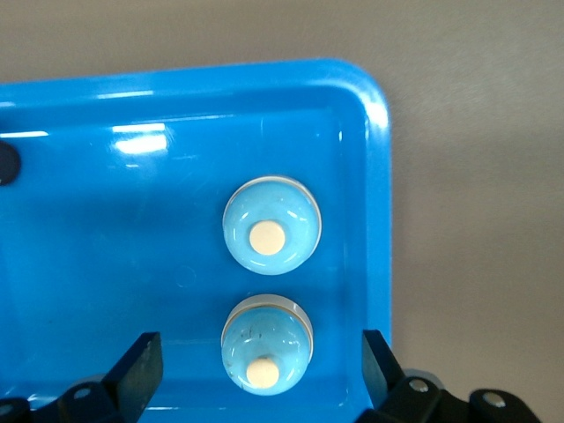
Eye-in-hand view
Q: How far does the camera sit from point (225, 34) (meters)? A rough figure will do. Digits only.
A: 0.22
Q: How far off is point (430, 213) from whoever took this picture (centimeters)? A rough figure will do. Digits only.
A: 23
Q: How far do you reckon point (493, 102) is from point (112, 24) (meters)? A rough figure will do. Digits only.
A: 0.25
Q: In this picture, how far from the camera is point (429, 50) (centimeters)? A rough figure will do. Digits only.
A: 21
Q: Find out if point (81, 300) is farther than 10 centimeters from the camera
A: yes
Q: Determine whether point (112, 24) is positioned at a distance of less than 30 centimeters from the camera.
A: yes
